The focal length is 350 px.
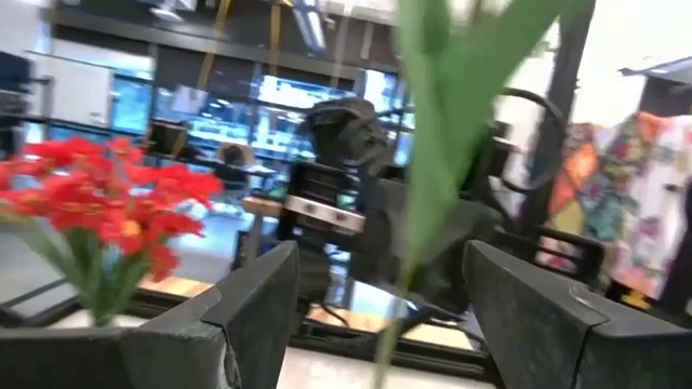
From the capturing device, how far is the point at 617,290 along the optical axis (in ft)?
7.125

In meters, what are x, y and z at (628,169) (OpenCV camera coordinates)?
(1.808, -0.187, 2.241)

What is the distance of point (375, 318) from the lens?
0.740 m

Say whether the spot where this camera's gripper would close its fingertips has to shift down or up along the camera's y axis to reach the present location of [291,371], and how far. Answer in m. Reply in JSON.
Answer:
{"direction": "down", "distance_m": 0.247}

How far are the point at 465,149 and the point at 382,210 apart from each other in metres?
0.095

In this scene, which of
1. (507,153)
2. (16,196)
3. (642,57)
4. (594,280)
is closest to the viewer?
(594,280)

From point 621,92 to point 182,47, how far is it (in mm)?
4650

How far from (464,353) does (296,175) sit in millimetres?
575

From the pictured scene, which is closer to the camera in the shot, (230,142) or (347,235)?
(347,235)

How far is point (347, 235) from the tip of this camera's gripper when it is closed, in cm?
10.4

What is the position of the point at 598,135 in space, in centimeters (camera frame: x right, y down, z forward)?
(182.2, -45.7, 253.7)

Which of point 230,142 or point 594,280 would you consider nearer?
point 594,280

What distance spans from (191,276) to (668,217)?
3.224 metres

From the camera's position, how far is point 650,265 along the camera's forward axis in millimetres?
1997

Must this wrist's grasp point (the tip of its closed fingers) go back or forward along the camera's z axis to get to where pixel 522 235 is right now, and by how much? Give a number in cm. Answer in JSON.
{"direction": "forward", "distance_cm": 8.9}

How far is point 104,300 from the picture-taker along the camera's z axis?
36.1cm

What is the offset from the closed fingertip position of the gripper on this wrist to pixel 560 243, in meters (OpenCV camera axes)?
(0.104, 0.006, 0.079)

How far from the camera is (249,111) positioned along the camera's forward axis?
429.8 cm

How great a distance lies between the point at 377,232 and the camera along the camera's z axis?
190mm

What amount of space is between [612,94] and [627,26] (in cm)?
57.5

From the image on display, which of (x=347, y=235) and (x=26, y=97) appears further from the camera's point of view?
(x=26, y=97)

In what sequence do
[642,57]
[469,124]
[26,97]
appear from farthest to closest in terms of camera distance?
[26,97], [642,57], [469,124]

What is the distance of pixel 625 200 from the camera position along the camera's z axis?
2.223 m

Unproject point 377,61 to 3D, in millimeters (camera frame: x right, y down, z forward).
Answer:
(335, -1622, 4137)

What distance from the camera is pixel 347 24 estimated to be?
4.099 metres

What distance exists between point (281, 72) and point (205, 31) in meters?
1.023

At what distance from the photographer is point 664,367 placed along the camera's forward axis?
0.045 meters
